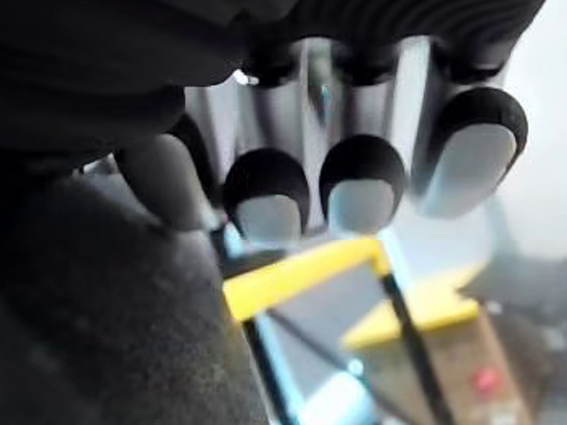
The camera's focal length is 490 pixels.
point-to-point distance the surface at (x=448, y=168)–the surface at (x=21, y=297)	8.2 cm
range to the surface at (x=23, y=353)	6.6 cm
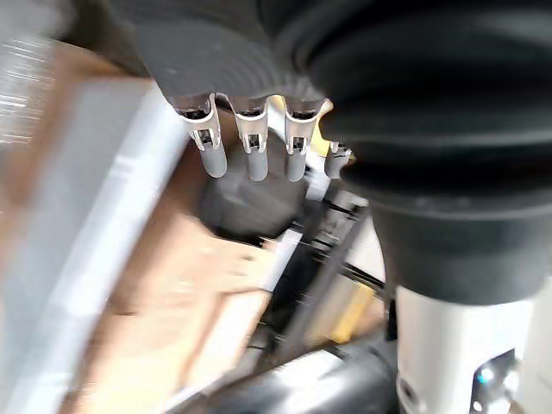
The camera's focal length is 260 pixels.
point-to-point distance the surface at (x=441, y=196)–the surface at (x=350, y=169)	2.6 cm
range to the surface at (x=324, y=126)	7.2 cm
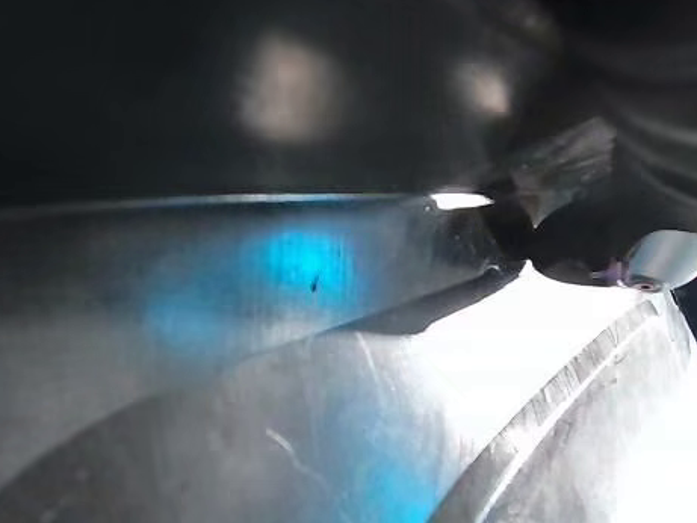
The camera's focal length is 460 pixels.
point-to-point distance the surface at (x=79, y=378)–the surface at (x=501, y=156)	6.7 cm
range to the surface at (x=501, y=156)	7.3 cm
